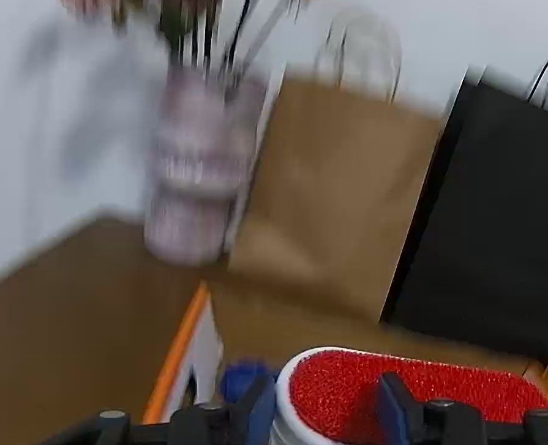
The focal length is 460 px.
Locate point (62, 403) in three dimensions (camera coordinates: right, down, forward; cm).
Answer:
(-16.7, 13.2, 30.4)

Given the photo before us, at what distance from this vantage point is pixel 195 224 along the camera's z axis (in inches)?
22.12

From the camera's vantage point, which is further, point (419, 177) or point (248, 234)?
point (248, 234)

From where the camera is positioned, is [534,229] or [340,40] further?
[340,40]

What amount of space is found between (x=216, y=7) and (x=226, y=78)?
8.1cm

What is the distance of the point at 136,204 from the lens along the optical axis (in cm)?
68.5

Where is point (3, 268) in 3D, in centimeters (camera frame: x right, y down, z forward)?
(-53.6, 7.4, 78.3)

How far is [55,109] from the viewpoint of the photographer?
669mm

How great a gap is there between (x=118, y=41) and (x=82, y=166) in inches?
8.03

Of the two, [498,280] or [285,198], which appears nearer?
[498,280]

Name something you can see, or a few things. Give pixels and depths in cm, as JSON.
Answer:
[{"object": "counter", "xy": [26, 330], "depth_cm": 36.8}, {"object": "brown paper bag", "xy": [338, 189], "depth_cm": 55.1}]

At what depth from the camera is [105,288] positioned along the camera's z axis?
1.545 feet

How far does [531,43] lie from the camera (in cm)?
51.0

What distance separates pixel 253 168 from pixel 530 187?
1.126 ft

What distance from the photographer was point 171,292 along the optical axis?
0.499m

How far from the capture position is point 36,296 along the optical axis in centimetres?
41.9

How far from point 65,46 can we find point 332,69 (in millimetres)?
420

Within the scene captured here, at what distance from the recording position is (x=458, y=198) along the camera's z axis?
487mm
